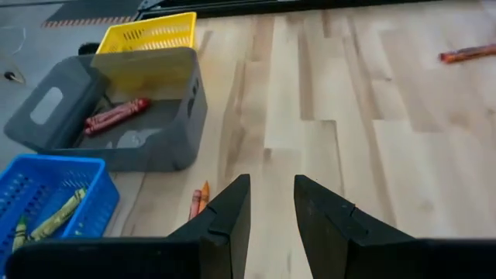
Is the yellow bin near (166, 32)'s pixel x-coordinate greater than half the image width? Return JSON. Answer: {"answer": "no"}
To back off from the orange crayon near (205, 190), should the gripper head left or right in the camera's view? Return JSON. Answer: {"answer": "right"}
